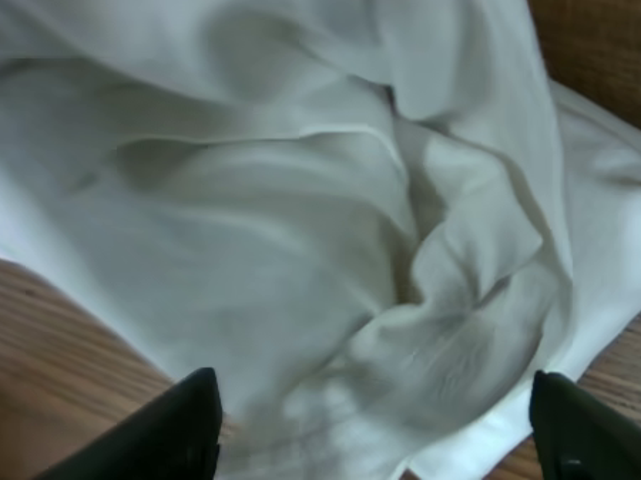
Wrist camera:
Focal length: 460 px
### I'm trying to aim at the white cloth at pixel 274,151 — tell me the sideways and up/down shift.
left by 3.7 centimetres, up by 2.9 centimetres

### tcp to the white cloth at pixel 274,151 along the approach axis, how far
7.6 centimetres

